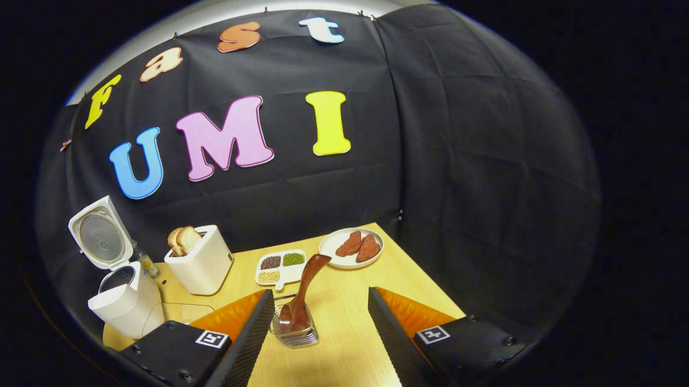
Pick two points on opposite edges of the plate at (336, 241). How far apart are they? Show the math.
Actual size ~ 19.5 cm
Opposite edges: (318, 248), (383, 248)
Size in pixels = 383 - 318 = 65 px
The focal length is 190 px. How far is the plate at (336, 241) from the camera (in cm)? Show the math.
Depth = focal length * actual size / size in pixels = 190 * 19.5 / 65 = 57.0 cm
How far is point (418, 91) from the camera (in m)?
0.60
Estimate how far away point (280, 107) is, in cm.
63.1
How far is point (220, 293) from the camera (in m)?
0.46
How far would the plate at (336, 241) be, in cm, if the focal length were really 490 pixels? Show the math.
Depth = focal length * actual size / size in pixels = 490 * 19.5 / 65 = 147.0 cm
